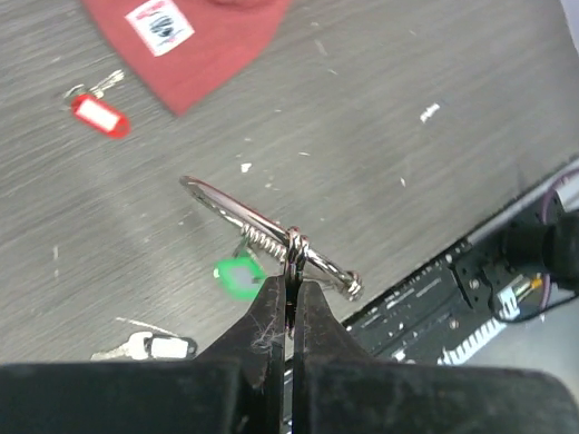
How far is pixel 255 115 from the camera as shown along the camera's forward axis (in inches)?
17.05

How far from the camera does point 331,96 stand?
0.465 meters

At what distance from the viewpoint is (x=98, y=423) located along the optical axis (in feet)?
0.104

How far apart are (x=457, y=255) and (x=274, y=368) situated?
0.494m

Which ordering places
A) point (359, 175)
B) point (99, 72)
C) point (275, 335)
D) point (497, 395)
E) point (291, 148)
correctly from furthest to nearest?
1. point (359, 175)
2. point (291, 148)
3. point (99, 72)
4. point (275, 335)
5. point (497, 395)

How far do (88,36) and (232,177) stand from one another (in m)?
0.171

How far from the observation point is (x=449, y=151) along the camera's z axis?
522mm

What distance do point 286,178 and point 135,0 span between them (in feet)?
0.678

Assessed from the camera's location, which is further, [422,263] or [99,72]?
[422,263]

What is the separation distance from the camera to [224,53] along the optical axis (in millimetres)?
415

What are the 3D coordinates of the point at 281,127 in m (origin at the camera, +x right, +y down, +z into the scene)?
(-0.008, -0.090, 0.443)

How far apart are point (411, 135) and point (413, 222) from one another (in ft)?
0.326

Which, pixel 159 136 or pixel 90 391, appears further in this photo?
pixel 159 136

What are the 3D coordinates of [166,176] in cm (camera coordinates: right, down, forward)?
(-11.2, -3.7, 40.0)

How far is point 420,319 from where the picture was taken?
499 millimetres

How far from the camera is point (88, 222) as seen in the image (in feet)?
1.231

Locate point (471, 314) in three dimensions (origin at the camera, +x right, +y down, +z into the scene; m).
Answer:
(0.222, 0.119, 0.524)

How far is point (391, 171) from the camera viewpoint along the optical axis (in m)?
0.491

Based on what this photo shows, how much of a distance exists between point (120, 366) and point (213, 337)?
0.396m

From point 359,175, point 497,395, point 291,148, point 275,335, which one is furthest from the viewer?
point 359,175

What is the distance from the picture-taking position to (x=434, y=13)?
0.519 m

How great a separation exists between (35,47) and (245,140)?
0.191 metres

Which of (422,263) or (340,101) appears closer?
(340,101)
